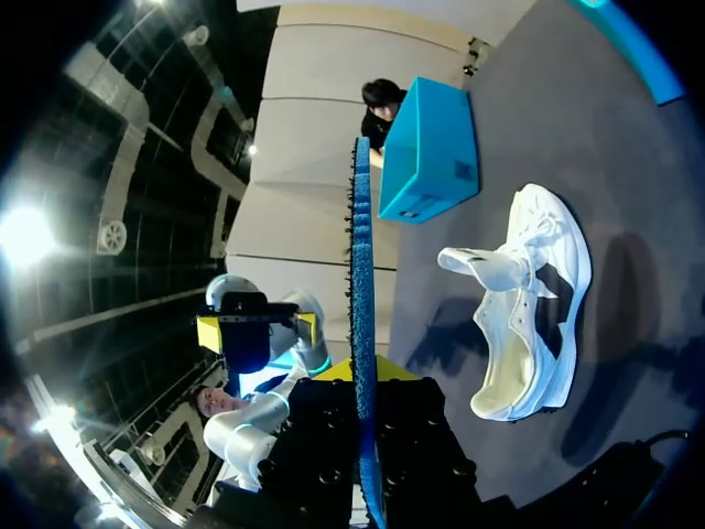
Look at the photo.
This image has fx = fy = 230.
What is the true 3D distance from the shoe at (529, 310) to pixel (215, 193)? approx. 590.0 cm
What's the depth to the shoe at (529, 310)? approx. 17.9 cm
Camera distance of pixel (545, 337)? approx. 17.2 cm
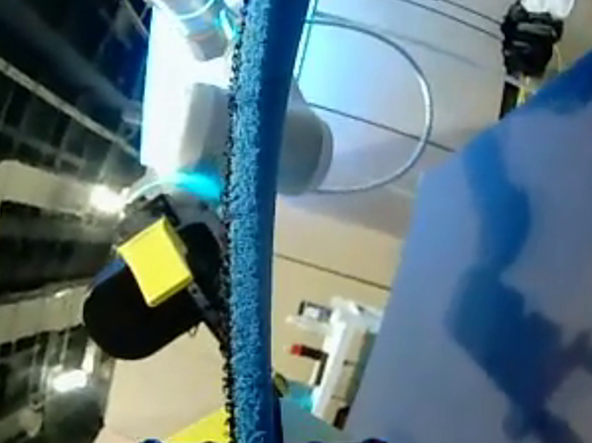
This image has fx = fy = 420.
What is the true 3D distance from pixel (54, 404) to pixel (458, 137)? approx. 676.7 cm
What's the depth to pixel (488, 410)? approx. 38.5 cm
Camera distance of pixel (458, 137)? approx. 214.9 cm
